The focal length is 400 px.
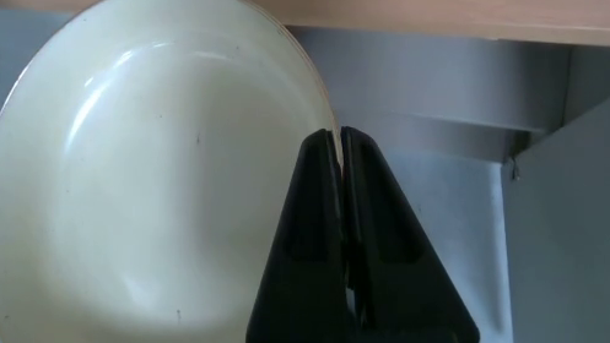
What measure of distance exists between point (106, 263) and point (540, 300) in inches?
22.07

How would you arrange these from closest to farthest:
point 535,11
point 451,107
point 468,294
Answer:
1. point 535,11
2. point 451,107
3. point 468,294

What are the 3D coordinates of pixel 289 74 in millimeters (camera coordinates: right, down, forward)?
(-5, -34, 138)

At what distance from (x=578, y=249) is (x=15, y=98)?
48.4cm

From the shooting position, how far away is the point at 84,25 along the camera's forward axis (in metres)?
0.151

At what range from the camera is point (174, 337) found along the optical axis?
0.502 ft

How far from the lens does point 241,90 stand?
15.2 centimetres

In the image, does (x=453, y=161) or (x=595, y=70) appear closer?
(x=595, y=70)

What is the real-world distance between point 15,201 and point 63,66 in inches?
2.17

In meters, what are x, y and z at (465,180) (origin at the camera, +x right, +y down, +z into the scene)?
(0.367, 0.020, 0.913)

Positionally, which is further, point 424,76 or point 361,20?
point 424,76

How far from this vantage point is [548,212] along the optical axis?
0.511 metres

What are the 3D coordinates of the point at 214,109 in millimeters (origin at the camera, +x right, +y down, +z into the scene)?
(-35, -24, 157)

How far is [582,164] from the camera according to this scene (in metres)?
0.409

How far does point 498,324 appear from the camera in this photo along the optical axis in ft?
2.837

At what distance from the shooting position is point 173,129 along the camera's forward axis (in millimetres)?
162

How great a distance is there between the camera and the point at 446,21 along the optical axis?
0.209m

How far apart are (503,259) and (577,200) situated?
1.649 feet

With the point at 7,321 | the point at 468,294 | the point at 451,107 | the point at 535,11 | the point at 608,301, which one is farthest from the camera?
the point at 468,294

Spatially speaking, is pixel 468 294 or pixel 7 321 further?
pixel 468 294

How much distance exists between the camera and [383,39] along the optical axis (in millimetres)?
596

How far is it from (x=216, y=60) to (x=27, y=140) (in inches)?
3.18

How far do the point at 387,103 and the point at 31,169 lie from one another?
49.0 cm
